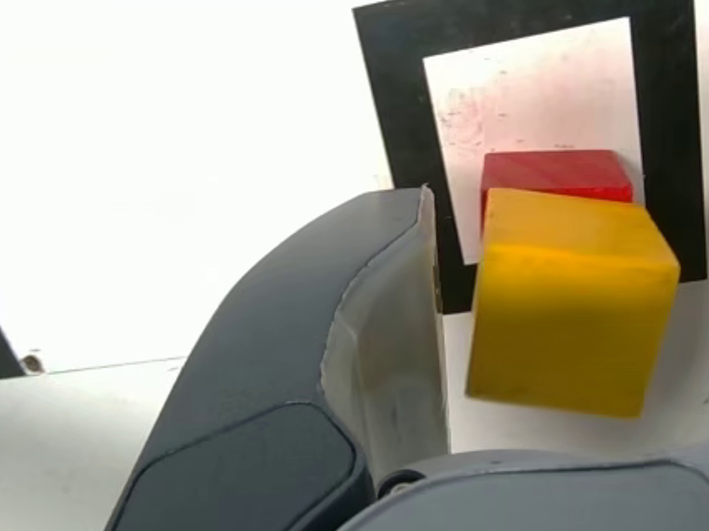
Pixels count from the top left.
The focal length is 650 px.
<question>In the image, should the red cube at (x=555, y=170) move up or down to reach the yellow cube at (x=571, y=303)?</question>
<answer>down</answer>
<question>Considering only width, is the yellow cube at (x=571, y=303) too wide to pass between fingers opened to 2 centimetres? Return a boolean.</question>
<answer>True</answer>
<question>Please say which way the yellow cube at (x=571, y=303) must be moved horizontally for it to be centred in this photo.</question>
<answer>left</answer>
